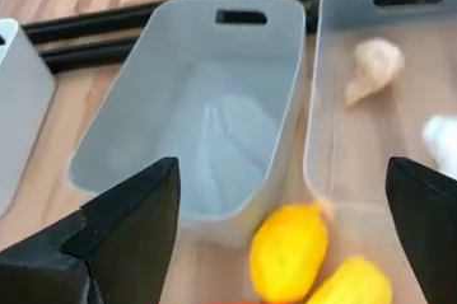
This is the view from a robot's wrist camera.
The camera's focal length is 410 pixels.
Tool tip moves 0.053 m along its heading. Still short of the lemon located at [288, 251] afterwards?
A) Yes
B) No
A) Yes
If the end effector should aim straight at the corn cob located at [345, 295], what in-plane move is needed?
A) left: 0.05 m; down: 0.13 m
B) right: 0.05 m; up: 0.13 m
C) left: 0.05 m; up: 0.13 m
D) right: 0.05 m; down: 0.13 m
D) right: 0.05 m; down: 0.13 m
Would you say the end effector should go up or down, in its camera view, to point directly at the lemon located at [288, 251]?
A) up
B) down
B) down
Going 0.19 m along the direction the fingers point: short of the corn cob located at [345, 295] still?
A) Yes
B) No
B) No
